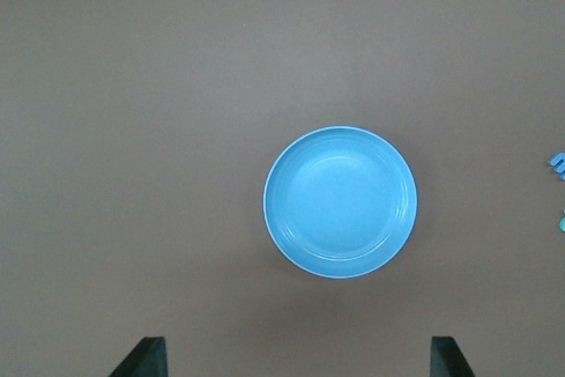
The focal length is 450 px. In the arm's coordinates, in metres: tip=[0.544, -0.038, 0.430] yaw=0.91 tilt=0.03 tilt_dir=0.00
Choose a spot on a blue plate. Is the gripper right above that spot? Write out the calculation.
Blue plate: at (341, 192)
Going straight down, the gripper lands at: (315, 189)
Error right in the picture ≈ 0.034 m
Error up in the picture ≈ -0.005 m
Picture right, in the arm's axes = (cos(yaw), sin(yaw)) = (cos(0.91), sin(0.91)) = (0.614, 0.790)
Picture up, in the arm's axes = (-sin(yaw), cos(yaw)) = (-0.790, 0.614)
Move = error right × picture right + error up × picture up = 0.034 × (0.614, 0.790) + (-0.005) × (-0.790, 0.614) = (0.025, 0.024) m
Goal = tip + move = (0.544, -0.038) + (0.025, 0.024) = (0.569, -0.014) m
Length of the move = √(0.025² + 0.024²) = 0.035 m
Lined up (within 0.02 m)? 0.035 ≥ 0.02, so no
